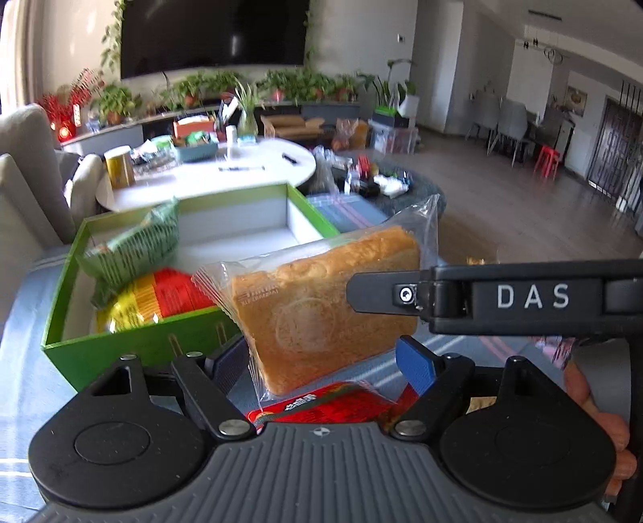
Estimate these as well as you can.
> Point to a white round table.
(209, 173)
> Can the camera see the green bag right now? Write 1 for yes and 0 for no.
1
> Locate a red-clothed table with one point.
Red-clothed table not visible.
